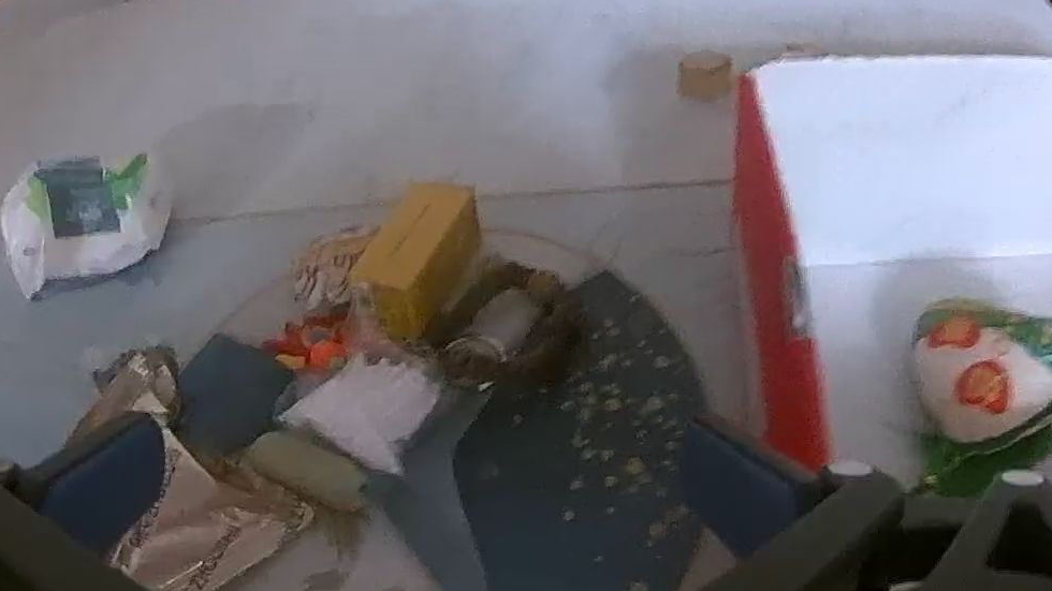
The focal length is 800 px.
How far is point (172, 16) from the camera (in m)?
0.664
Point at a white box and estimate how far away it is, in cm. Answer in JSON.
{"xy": [905, 178], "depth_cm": 28.7}
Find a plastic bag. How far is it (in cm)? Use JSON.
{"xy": [82, 217], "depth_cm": 43.3}
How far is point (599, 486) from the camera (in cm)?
29.0
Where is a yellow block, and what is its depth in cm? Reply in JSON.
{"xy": [422, 251], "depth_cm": 34.4}
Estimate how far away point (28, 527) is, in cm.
7.2
